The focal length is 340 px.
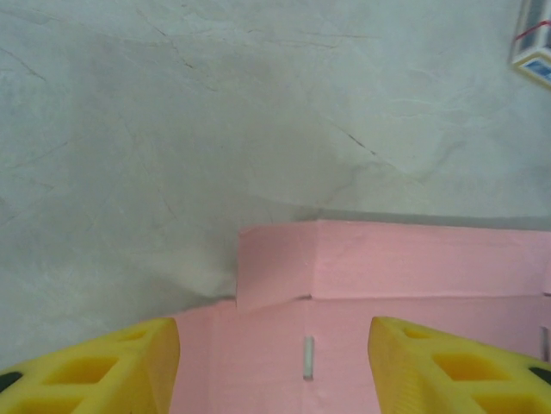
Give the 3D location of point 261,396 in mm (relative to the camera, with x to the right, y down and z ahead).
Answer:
(-4, 86, 154)

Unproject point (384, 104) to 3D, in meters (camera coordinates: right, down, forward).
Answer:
(0.062, -0.056, 0.183)

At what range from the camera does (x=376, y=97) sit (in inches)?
7.19

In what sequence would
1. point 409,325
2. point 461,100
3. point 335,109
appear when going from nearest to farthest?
point 409,325 < point 335,109 < point 461,100

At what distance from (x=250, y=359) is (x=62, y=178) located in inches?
4.51

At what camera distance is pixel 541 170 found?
0.679 feet

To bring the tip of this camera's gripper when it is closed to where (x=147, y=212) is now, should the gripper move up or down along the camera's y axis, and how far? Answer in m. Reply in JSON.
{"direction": "up", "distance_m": 0.033}

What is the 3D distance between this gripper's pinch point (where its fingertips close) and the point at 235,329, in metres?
0.067

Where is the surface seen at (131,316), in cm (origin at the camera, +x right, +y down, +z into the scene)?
(-6.0, 4.7, 14.4)

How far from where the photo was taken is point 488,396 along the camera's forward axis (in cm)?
5.7

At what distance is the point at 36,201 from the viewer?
139mm

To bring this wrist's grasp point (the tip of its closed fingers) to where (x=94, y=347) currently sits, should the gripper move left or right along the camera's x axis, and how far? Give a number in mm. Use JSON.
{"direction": "left", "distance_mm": 39}

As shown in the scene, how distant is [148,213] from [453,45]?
7.73 inches

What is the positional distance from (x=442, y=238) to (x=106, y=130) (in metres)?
0.178

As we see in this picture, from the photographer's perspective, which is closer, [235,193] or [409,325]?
[409,325]

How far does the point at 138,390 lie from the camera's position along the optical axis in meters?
0.067

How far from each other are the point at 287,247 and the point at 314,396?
0.236 ft

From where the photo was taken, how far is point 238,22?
167 mm

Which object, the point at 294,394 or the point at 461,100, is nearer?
the point at 294,394

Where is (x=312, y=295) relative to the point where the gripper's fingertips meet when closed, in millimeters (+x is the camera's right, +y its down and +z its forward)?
(19, 7, 71)

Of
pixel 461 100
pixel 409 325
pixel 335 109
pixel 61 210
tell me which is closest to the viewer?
pixel 409 325

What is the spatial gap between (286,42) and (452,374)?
160 mm

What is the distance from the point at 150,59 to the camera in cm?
15.5

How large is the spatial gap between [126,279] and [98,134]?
0.210ft

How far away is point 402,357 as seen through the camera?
7.2cm

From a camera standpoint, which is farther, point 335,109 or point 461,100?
point 461,100

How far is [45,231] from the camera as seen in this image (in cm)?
13.9
